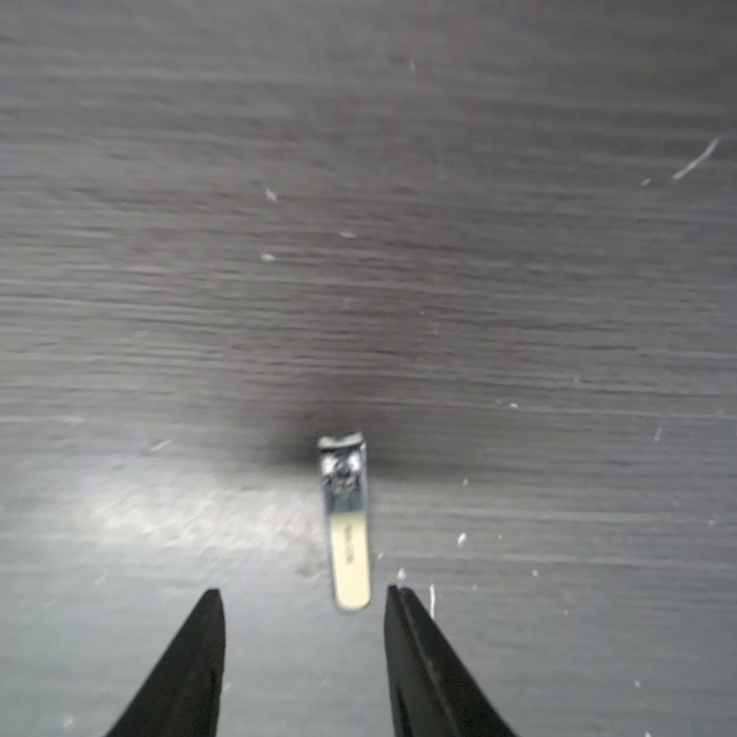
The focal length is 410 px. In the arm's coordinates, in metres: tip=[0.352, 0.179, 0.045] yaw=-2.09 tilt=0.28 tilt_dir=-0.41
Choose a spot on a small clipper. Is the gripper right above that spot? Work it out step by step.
Small clipper: pixel (342, 451)
Where the gripper would land: (327, 529)
Error right in the image: about 0.004 m
Error up in the image: about 0.024 m
Image right, in the arm's axes = (cos(yaw), sin(yaw)) = (cos(-2.09), sin(-2.09)) = (-0.496, -0.868)
Image up, in the arm's axes = (-sin(yaw), cos(yaw)) = (0.868, -0.496)
Move = error right * image right + error up * image up = 0.004 * (-0.496, -0.868) + 0.024 * (0.868, -0.496) = (0.019, -0.015) m
Target = tip + move = (0.352, 0.179) + (0.019, -0.015) = (0.371, 0.164) m
Length of the move = sqrt(0.019^2 + (-0.015)^2) = 0.024 m
Lined up (within 0.02 m)? 0.024 >= 0.02, so no
